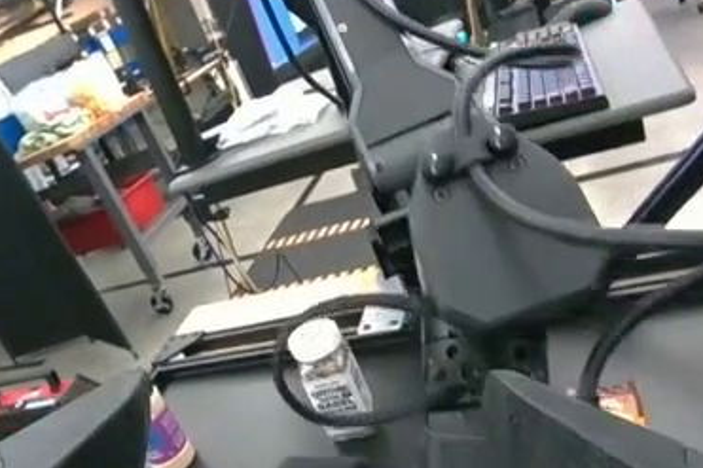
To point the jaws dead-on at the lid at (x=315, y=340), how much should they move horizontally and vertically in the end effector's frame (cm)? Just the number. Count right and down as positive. 3.4, 16.8
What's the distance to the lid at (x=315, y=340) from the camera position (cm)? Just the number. 53.1
